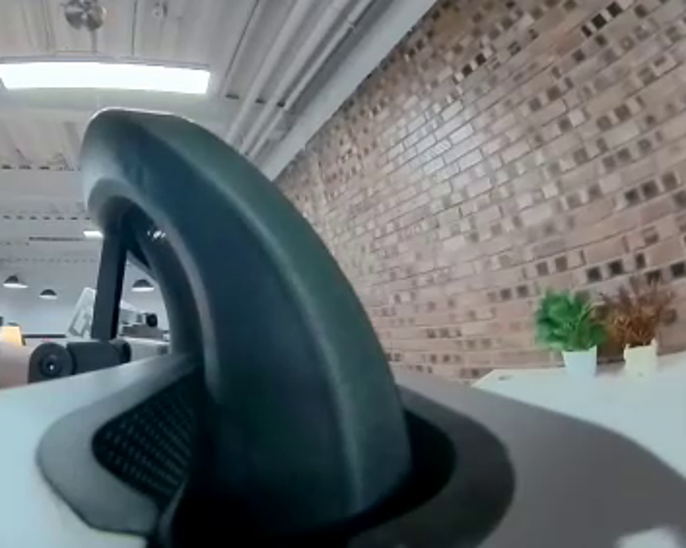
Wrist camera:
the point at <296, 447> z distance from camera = 7.6 cm
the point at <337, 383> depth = 6.8 cm
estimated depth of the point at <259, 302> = 6.9 cm
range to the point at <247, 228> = 6.5 cm
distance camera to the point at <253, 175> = 7.0 cm
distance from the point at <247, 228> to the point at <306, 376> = 3.8 cm
